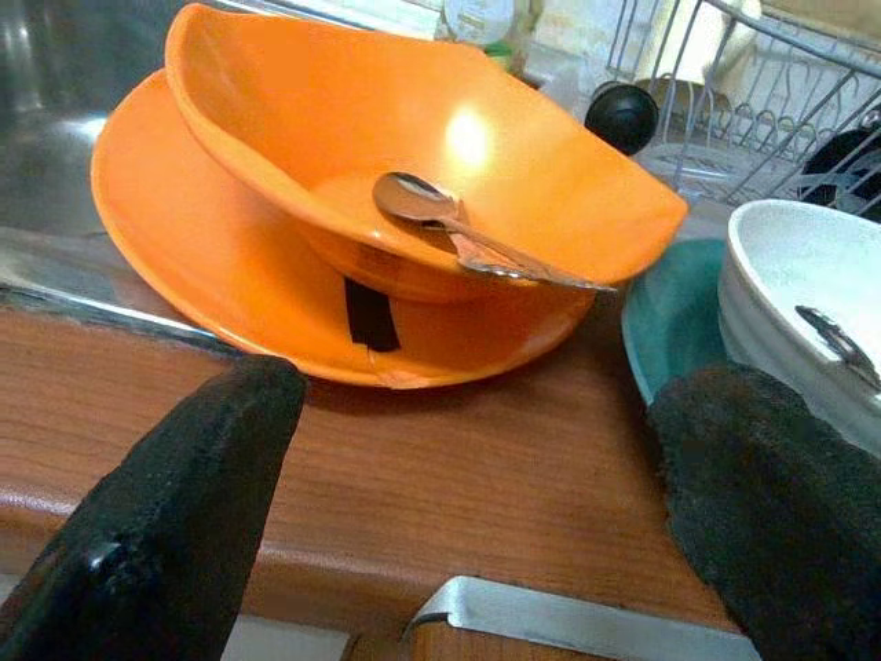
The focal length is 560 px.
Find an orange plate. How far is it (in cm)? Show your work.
Position in the image: (218, 251)
Opposite edges: (95, 154), (507, 369)
Span in pixels = sqrt((507 - 95)^2 + (369 - 154)^2) = 465 px
True span: about 16.9 cm
Distance from the camera = focal length * true span / span in pixels = 560 * 16.9 / 465 = 20.4 cm
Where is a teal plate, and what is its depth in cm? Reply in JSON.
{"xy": [671, 309], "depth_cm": 22.5}
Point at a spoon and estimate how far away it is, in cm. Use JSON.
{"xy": [405, 196], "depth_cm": 24.9}
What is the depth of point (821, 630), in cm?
6.4
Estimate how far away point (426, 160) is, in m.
0.28
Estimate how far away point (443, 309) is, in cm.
21.2
